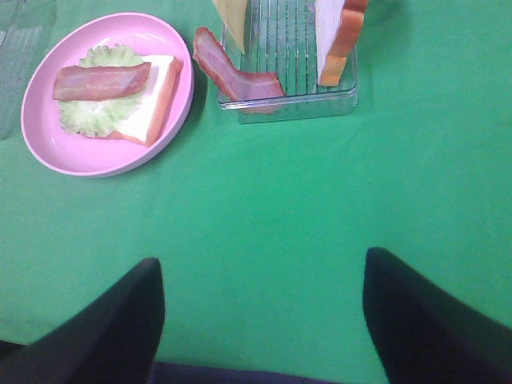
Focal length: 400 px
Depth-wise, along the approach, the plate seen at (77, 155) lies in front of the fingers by 33.9cm.
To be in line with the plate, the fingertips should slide 19.7cm to the left.
